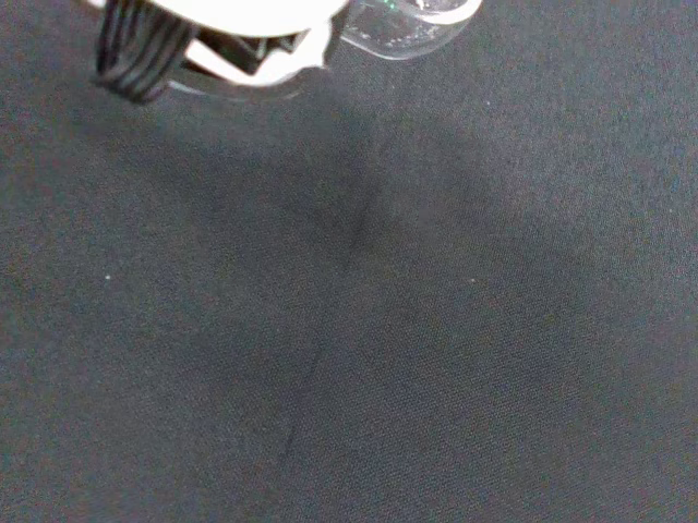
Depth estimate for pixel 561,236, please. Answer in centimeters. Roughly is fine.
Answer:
20cm
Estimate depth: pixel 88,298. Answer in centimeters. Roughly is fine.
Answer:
16cm
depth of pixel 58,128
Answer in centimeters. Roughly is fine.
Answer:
17cm
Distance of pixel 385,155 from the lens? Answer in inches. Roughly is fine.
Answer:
8in
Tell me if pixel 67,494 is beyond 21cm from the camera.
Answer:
no
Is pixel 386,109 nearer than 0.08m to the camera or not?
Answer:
no
